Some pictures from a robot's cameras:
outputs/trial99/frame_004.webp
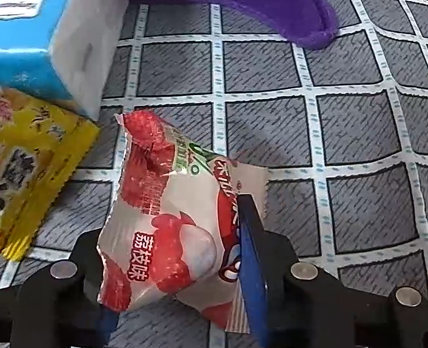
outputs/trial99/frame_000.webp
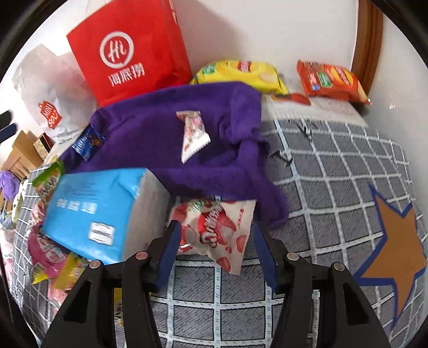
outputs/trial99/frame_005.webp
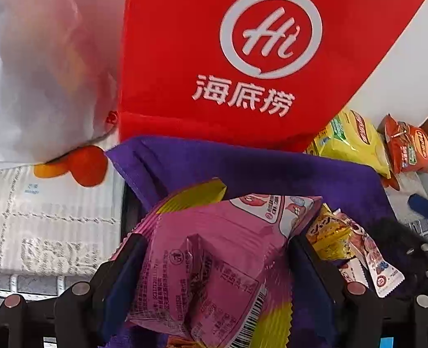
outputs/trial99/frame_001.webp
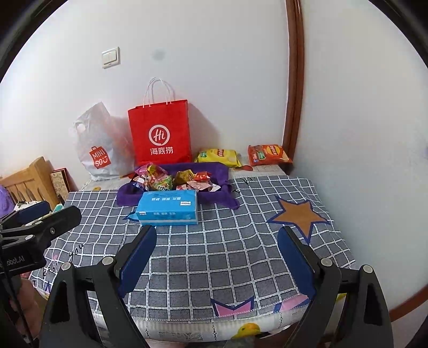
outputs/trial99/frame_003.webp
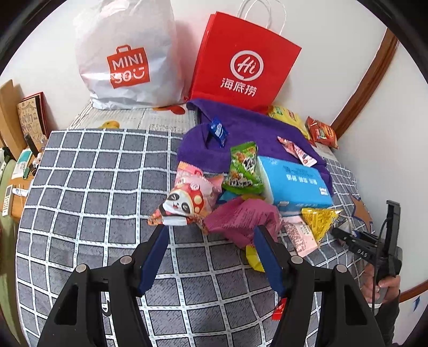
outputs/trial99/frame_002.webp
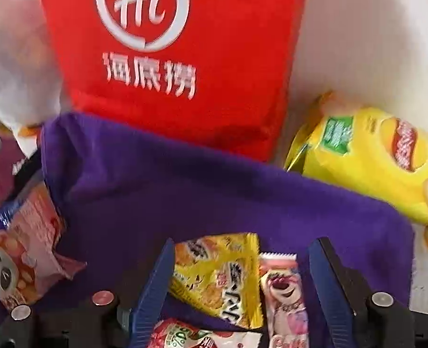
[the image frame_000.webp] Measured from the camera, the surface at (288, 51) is twenty-eight centimetres away.
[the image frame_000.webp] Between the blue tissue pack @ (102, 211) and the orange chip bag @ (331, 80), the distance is forty-five centimetres.
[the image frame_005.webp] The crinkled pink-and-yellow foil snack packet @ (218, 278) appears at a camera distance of ten centimetres.
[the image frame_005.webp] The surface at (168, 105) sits twenty-two centimetres from the camera.
